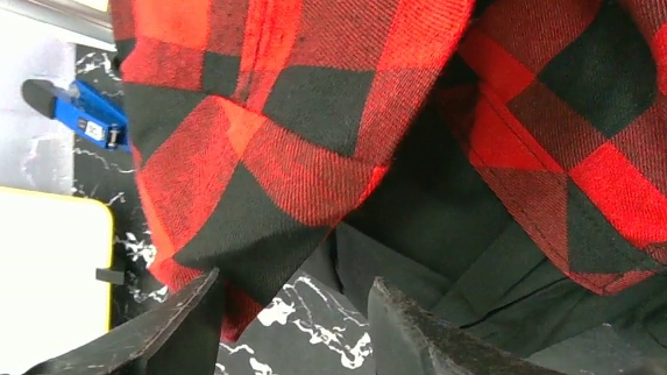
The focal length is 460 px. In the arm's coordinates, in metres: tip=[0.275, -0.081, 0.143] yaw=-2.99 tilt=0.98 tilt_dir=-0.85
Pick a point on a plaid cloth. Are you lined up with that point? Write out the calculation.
Plaid cloth: at (281, 68)
Where the gripper would land if lowered straight down: (294, 289)
Gap right in the image: about -0.003 m
Gap up in the image: about 0.070 m
Image right, in the arm's axes = (cos(yaw), sin(yaw)) = (cos(-2.99), sin(-2.99)) = (-0.989, -0.151)
Image up, in the arm's axes = (-sin(yaw), cos(yaw)) = (0.151, -0.989)
Move = gap right * image right + gap up * image up = -0.003 * (-0.989, -0.151) + 0.070 * (0.151, -0.989) = (0.014, -0.069) m
Target = tip + move = (0.275, -0.081) + (0.014, -0.069) = (0.289, -0.150) m
Distance to move = sqrt(0.014^2 + (-0.069)^2) = 0.070 m
Lined up (within 0.02 m)? 0.070 >= 0.02, so no
